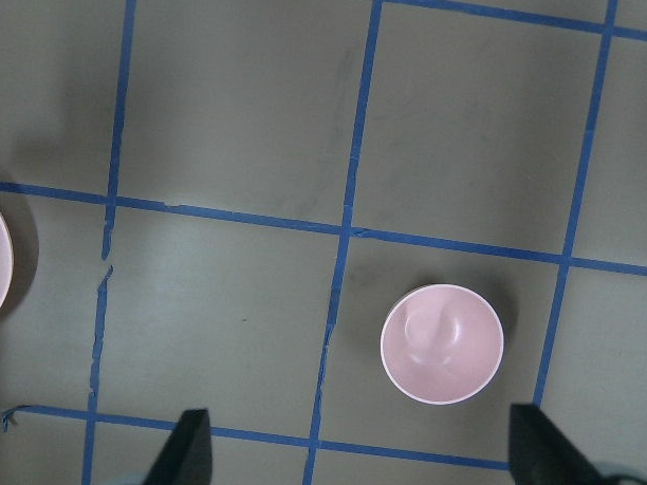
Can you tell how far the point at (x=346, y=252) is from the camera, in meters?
Roughly 0.518 meters.
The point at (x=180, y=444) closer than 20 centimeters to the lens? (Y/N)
Y
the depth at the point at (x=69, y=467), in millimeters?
Roughly 546 millimeters from the viewpoint.
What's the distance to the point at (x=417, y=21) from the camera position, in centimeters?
Roughly 48.6 centimeters.
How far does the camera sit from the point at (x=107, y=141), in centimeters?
About 49.7 centimeters.
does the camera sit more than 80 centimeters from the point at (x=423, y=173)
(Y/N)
N
